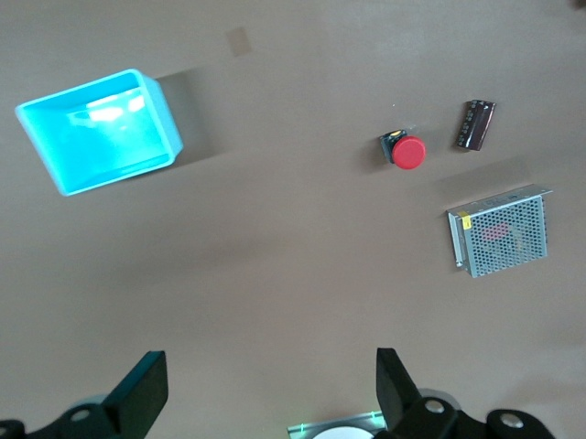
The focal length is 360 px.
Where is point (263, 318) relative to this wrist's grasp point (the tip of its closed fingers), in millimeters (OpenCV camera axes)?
(-42, 91, 406)

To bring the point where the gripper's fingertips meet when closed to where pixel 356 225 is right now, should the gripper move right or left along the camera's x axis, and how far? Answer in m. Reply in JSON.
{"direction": "right", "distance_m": 0.099}

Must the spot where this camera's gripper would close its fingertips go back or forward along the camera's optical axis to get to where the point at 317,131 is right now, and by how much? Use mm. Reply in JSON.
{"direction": "forward", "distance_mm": 309}

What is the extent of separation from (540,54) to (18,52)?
651mm

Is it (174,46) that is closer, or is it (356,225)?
(174,46)

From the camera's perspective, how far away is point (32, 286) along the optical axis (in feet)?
1.77

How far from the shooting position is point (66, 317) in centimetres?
55.9

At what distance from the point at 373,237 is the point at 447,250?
118 mm

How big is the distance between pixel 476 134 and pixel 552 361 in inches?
17.58

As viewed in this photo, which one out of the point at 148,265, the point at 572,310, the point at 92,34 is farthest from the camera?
the point at 572,310

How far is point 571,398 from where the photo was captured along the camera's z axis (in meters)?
0.65

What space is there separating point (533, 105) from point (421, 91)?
155 millimetres

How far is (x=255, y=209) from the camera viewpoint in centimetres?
50.8

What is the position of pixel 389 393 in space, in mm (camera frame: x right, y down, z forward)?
(34, 61, 127)

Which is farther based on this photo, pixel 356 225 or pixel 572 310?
pixel 572 310

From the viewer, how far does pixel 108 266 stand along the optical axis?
531 millimetres

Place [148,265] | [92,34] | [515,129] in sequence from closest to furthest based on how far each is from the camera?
[92,34] < [515,129] < [148,265]

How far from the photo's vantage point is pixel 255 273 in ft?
1.78

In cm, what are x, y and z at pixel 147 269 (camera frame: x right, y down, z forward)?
(-22.4, 6.9, 53.5)

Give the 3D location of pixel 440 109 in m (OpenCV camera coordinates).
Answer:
(0.192, -0.152, 0.468)

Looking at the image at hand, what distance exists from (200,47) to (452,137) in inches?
13.79

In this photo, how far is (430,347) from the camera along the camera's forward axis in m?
0.60

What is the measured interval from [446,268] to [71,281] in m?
0.58

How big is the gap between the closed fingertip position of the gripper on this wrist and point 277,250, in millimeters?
367

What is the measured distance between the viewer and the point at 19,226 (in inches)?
19.91

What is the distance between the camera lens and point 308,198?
1.656 feet

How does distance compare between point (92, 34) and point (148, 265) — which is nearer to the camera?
point (92, 34)
